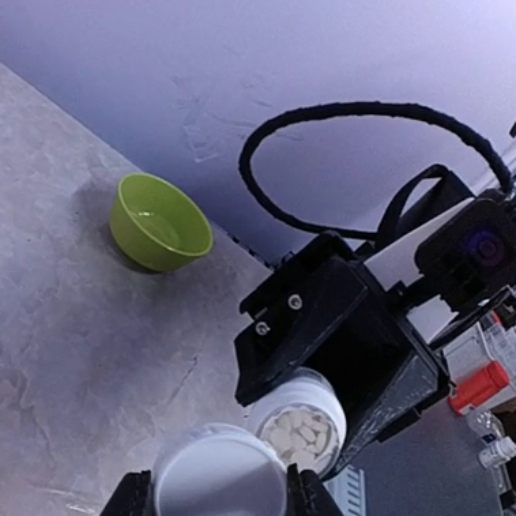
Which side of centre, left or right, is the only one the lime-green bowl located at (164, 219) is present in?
left
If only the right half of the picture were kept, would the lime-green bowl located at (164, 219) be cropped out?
yes
